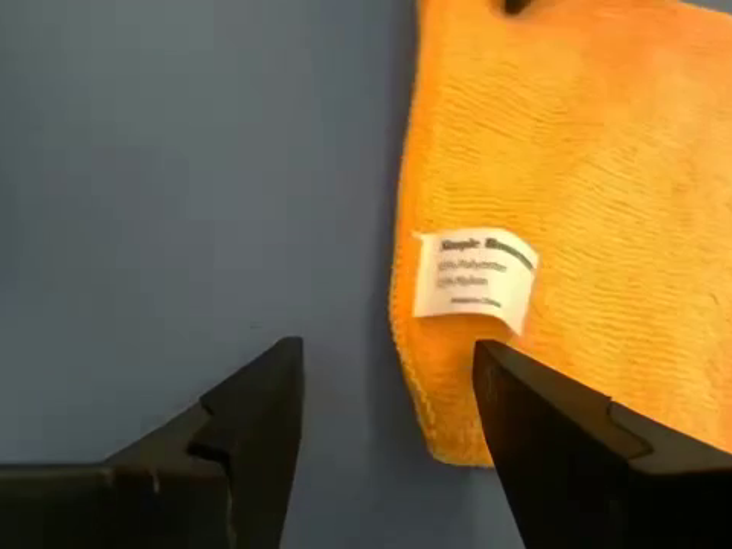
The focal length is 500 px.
Find the depth of point (127, 412). Report lengths in mm. No need to be exact.
88 mm

Give the 3D distance separating point (127, 412) and point (441, 359). Report lengths in mm. No need to be exact.
64 mm

Estimate how far from the lens point (243, 282) is. Report lengths in mm. No need to be exact.
101 mm

Find which of point (441, 359) and point (510, 38) lies farther from the camera.
point (510, 38)

